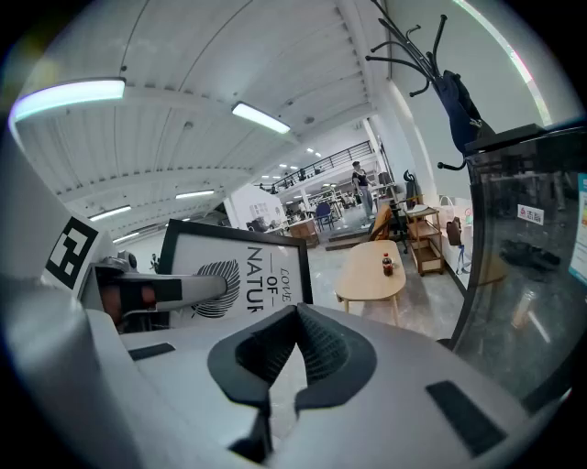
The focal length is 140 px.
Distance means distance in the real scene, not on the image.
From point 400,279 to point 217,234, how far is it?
1.01m

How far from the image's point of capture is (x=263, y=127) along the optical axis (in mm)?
2364

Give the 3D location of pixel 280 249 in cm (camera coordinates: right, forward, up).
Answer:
(-2.5, 21.7, -2.0)

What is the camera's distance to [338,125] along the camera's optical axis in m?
2.61

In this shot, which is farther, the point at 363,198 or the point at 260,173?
the point at 260,173

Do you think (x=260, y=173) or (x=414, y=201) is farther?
(x=260, y=173)

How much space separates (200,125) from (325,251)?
3.48 metres

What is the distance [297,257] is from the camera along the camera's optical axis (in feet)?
0.76

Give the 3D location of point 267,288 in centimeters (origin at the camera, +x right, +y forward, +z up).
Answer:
(-4.0, 18.7, -7.3)

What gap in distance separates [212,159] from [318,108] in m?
2.64

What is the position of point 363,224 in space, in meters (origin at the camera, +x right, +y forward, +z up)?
(1.726, 3.333, 0.302)

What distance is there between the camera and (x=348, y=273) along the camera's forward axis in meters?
1.09

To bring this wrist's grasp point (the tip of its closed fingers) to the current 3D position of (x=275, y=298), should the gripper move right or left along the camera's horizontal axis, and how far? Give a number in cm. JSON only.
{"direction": "left", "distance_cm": 2.2}

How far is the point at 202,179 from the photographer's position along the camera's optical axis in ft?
11.48

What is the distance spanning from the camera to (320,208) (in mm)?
4025

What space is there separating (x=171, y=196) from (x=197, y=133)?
275.6 centimetres

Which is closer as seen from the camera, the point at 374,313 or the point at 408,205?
the point at 374,313

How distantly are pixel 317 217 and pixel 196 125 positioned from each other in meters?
3.50

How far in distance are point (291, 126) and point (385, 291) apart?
3452 mm

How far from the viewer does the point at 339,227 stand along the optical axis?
154.98 inches

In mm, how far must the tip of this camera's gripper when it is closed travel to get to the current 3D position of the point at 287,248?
123

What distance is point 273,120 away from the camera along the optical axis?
6.057ft

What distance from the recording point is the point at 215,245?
16.7 centimetres

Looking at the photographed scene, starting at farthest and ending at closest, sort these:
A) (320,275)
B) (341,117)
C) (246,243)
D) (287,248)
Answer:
(341,117) → (320,275) → (287,248) → (246,243)

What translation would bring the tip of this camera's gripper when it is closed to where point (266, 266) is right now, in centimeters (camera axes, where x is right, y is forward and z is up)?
(-3.6, 9.0, 1.0)

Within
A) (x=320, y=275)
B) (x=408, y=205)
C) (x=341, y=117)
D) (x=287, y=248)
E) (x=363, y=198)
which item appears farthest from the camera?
(x=363, y=198)

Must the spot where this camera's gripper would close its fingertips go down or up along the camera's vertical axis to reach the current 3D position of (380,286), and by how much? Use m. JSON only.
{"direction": "down", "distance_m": 0.267}
